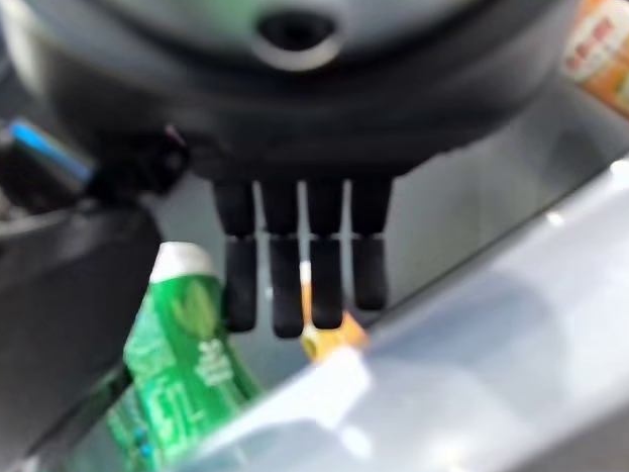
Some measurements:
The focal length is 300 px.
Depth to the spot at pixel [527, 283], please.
About 3.4 inches
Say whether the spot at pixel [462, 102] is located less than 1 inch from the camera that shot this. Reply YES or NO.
NO
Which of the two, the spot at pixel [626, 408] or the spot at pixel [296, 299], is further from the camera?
The spot at pixel [296, 299]
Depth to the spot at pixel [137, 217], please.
About 2.4 inches
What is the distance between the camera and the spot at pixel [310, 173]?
About 3.1 inches
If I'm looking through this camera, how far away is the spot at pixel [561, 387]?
About 2.6 inches
